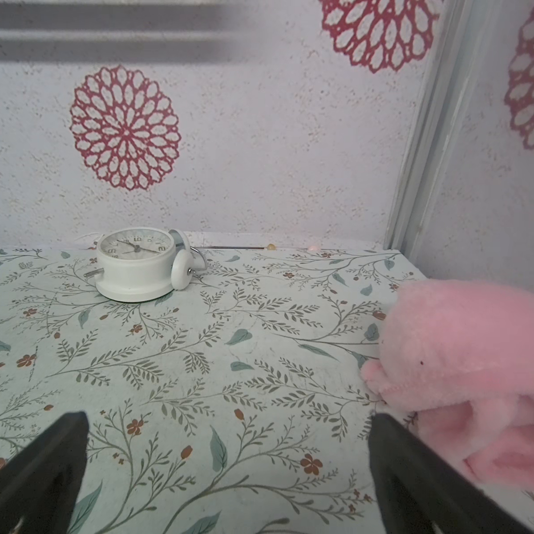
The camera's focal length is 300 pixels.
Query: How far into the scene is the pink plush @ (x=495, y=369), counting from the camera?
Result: 169mm
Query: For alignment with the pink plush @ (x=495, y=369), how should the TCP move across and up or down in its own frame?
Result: 151mm right; 39mm down
